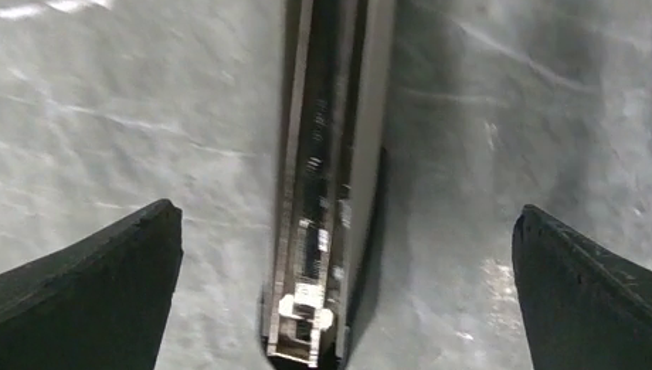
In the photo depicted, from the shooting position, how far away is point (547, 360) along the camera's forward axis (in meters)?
0.121

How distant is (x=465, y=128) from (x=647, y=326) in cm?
9.2

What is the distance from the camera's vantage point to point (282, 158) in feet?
0.510

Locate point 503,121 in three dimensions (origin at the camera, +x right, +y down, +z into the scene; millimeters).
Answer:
(47, -17, 159)

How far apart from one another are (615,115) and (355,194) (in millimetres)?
69

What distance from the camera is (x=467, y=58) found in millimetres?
157

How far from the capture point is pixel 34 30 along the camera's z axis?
20.3cm

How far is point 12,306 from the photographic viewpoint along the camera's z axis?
0.290 feet

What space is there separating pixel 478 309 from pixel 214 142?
3.68 inches

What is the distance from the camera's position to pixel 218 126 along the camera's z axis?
0.189m

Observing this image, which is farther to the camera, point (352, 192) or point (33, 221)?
point (33, 221)

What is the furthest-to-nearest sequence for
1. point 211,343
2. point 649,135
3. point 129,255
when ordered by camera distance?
point 211,343 → point 649,135 → point 129,255

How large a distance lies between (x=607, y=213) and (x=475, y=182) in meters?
0.035

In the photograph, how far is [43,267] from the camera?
106 mm

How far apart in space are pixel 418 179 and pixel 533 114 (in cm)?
3.6

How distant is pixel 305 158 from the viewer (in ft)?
0.509

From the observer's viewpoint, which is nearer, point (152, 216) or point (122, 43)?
point (152, 216)

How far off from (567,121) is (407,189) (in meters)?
0.047

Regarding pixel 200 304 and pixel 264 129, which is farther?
pixel 200 304

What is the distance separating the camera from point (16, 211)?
22.8 centimetres

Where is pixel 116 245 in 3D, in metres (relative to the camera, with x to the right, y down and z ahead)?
(-0.038, 0.011, 0.117)

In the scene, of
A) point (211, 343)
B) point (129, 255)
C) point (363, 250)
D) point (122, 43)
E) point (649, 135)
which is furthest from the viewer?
point (211, 343)

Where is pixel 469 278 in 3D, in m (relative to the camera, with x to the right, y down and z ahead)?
(0.041, 0.027, 0.174)
